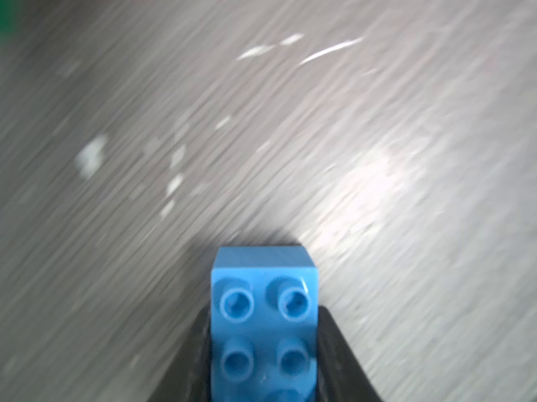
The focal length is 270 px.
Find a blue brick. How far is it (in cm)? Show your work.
Position in the image: (264, 279)
Edges: (211, 334), (315, 334)
Apparent size = 315 - 211 = 104 px
True size ≈ 3.0 cm
Depth = focal length * true size / apparent size = 270 * 3.0 / 104 = 7.8 cm
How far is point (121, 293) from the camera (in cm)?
9.2
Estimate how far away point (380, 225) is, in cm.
10.2
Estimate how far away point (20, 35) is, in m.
0.085
